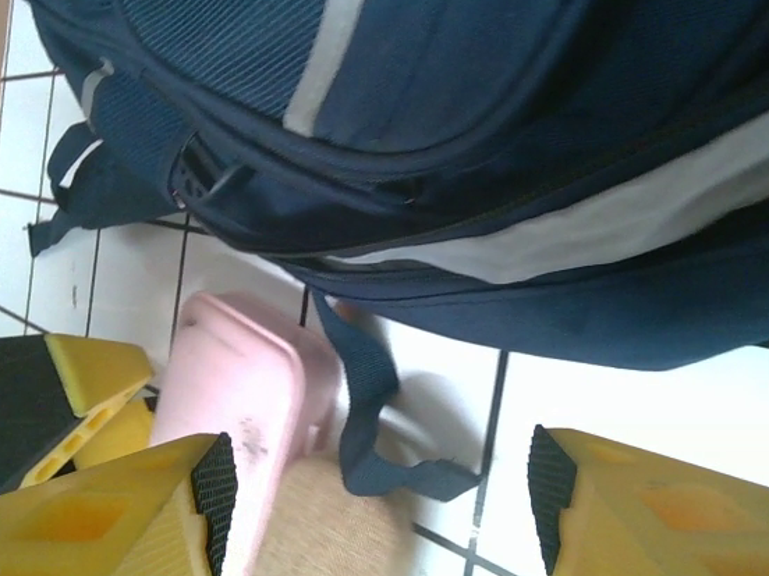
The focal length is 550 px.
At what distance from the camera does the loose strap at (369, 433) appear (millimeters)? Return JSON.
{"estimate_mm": 210}
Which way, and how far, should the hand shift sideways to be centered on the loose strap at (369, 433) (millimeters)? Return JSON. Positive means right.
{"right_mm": -2}
